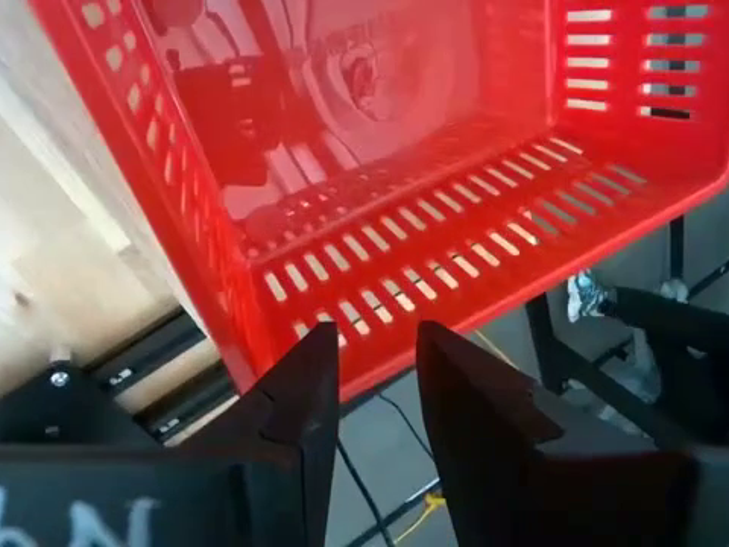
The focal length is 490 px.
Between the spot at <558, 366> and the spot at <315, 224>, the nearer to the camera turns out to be the spot at <315, 224>.
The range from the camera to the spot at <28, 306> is 26.6 cm.
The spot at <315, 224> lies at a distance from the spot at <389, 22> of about 11.3 cm.
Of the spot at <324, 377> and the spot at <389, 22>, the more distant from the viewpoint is the spot at <389, 22>.
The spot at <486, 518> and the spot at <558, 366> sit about 173.2 cm from each other.
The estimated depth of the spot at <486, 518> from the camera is 7.1 cm.
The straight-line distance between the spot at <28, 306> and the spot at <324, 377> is 26.3 cm.
